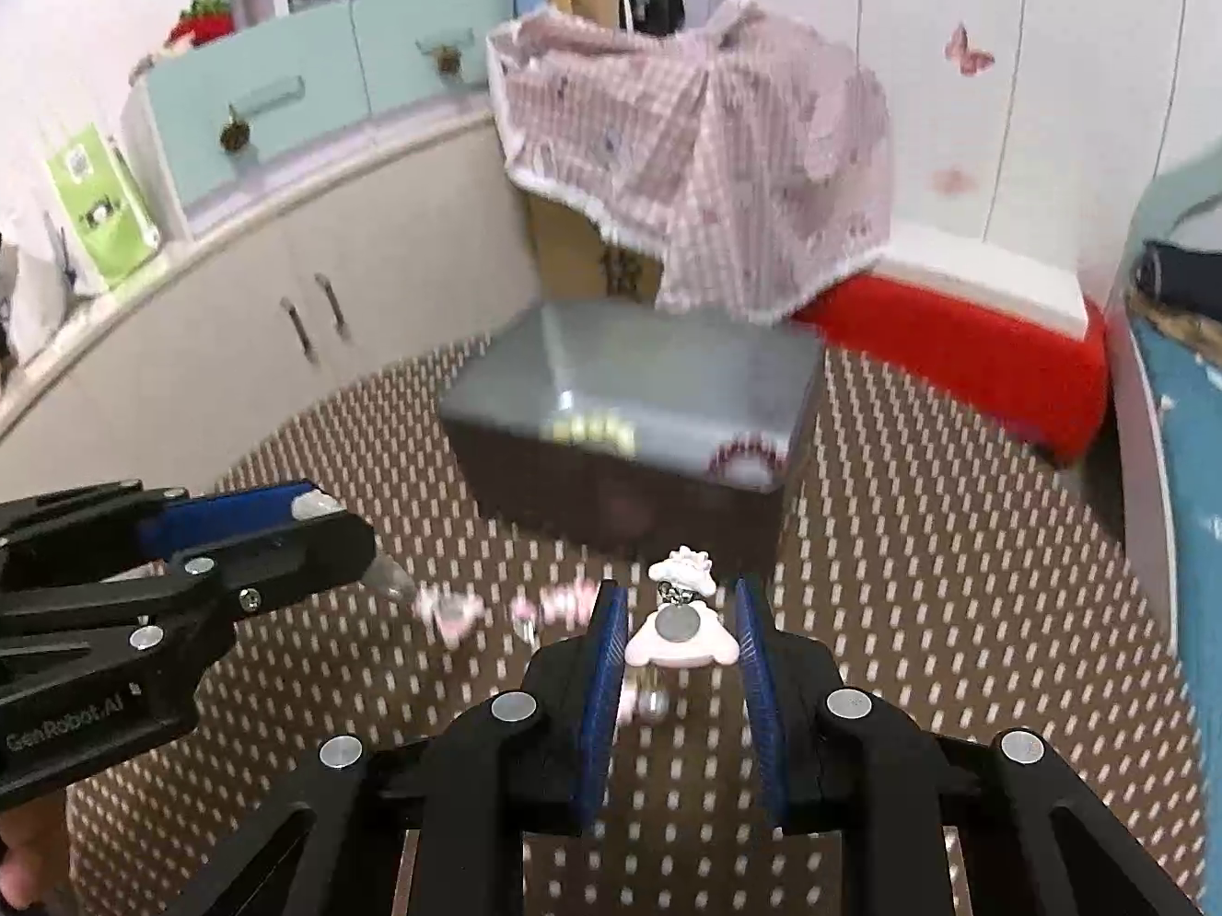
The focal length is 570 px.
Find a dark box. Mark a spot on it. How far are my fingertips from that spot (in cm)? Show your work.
Where the fingertips would meet: pixel (679, 621), depth: about 12.9 cm
Dark box: pixel (704, 446), depth: about 28.7 cm
Forward = object depth - fingertip depth = 28.7 - 12.9 = 15.8 cm
Right of the fingertips: about 1.4 cm
Down from the fingertips: about -4.5 cm
Total distance = sqrt(forward^2 + right^2 + down^2) = sqrt(15.8^2 + 1.4^2 + (-4.5)^2) = 16.5 cm
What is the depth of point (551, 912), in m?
0.140
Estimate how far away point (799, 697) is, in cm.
8.3
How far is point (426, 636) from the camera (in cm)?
21.8
